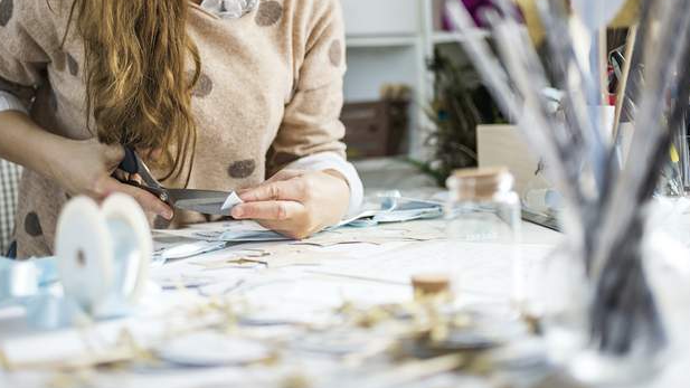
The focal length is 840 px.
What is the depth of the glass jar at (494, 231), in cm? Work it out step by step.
Edges: (503, 167), (512, 306)
Actual span ≈ 12.3 cm
Span in pixels = √((512 - 503)² + (306 - 167)²) = 139 px
Depth = focal length · actual span / span in pixels = 840 · 12.3 / 139 = 74.3 cm
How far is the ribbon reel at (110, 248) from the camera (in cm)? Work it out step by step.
Edges: (110, 195), (110, 316)
Actual span ≈ 9.5 cm
Span in pixels = 316 - 195 = 121 px
Depth = focal length · actual span / span in pixels = 840 · 9.5 / 121 = 66.0 cm
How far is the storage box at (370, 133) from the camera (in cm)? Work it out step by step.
Edges: (341, 120), (408, 120)
Actual span ≈ 20.5 cm
Span in pixels = 408 - 341 = 67 px
Depth = focal length · actual span / span in pixels = 840 · 20.5 / 67 = 257.0 cm
